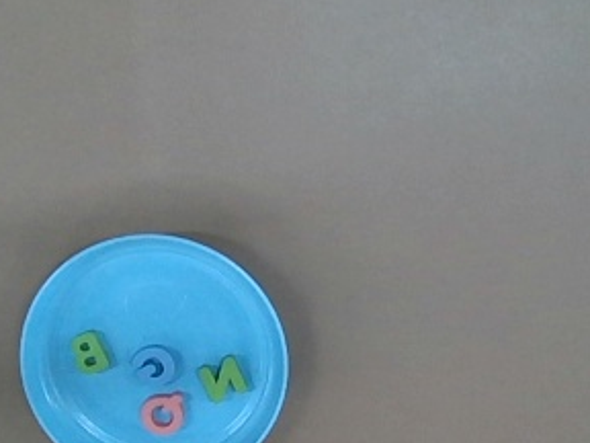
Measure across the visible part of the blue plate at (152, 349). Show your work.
Actual span ≈ 19.7 cm
Edge pixels: (21, 361), (287, 361)
Apparent span = 287 - 21 = 266 px
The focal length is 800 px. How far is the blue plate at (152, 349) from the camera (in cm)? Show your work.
Depth = focal length · actual span / apparent span = 800 · 19.7 / 266 = 59.2 cm
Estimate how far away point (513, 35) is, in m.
0.550
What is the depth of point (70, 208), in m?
0.582
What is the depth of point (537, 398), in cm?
62.1
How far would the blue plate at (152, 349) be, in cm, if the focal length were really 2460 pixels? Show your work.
Depth = focal length · actual span / apparent span = 2460 · 19.7 / 266 = 182.2 cm
